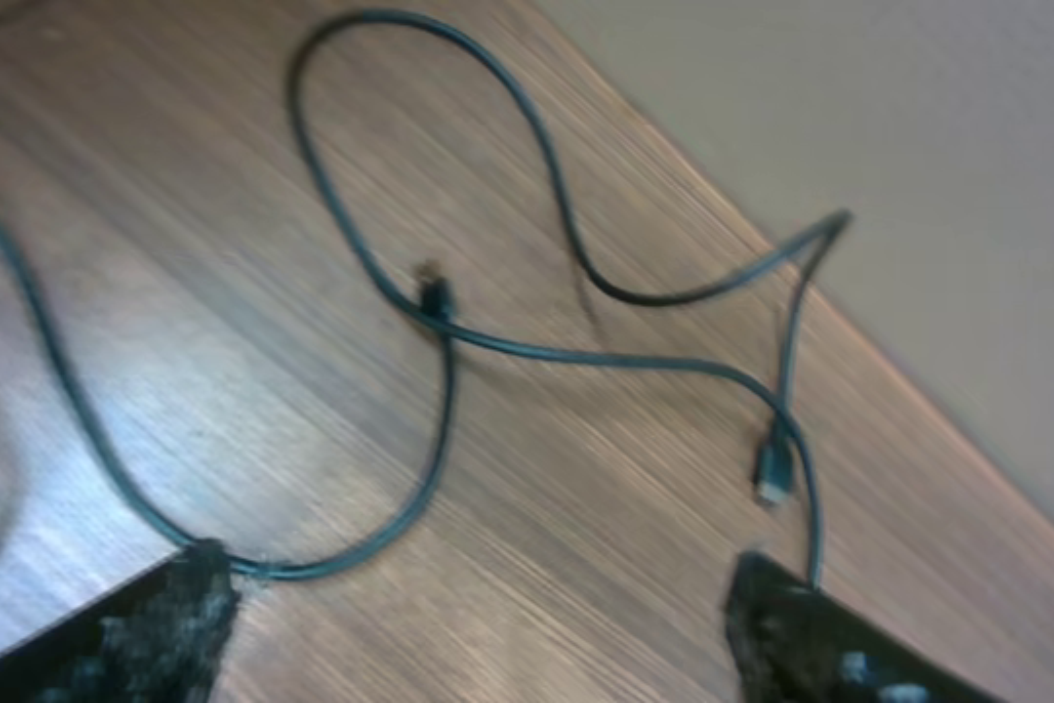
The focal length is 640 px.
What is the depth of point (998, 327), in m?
0.36
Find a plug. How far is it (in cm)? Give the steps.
Position in the image: (775, 461)
Endpoints: (773, 422), (773, 504)
Span in the image = 504 - 422 = 82 px
True span: about 4.6 cm
Distance = focal length * true span / span in the image = 640 * 4.6 / 82 = 35.9 cm
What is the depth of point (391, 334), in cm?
29.3
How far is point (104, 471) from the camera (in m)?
0.23
